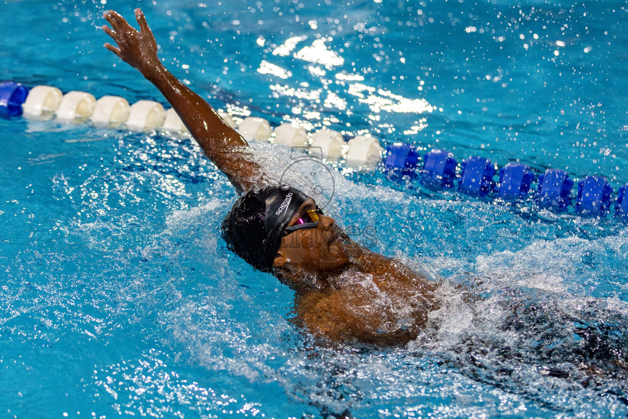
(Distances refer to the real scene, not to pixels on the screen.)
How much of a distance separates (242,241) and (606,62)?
6.92 metres

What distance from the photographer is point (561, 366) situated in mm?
4055

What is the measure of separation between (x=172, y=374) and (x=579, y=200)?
4.00m

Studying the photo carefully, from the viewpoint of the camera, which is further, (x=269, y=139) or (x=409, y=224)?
(x=269, y=139)

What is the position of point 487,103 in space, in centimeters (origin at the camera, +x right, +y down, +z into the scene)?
(172, -105, 1008)

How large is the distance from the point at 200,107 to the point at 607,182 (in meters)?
3.73

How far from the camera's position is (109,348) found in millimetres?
4703

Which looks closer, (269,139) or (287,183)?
(287,183)

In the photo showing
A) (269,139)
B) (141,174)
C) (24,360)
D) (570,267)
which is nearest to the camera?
(24,360)

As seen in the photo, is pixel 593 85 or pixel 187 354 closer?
pixel 187 354

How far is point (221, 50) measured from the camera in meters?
11.6

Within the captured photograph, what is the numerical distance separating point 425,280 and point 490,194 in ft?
9.30

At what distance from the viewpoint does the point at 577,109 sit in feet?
31.7

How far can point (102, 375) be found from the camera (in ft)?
14.6

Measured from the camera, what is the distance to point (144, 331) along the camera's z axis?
486 cm

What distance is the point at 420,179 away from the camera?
26.5 feet

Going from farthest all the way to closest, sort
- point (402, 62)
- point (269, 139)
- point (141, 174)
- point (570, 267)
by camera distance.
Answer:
point (402, 62) > point (269, 139) > point (141, 174) > point (570, 267)

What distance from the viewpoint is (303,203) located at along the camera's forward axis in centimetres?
451

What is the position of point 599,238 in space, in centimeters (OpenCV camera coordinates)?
(185, 19, 660)

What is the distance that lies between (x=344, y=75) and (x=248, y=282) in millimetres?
5713

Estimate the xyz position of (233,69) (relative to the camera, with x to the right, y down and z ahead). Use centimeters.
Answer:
(-88, -153, 1110)

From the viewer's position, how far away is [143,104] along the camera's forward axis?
9.23 m

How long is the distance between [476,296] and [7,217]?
2.98 meters
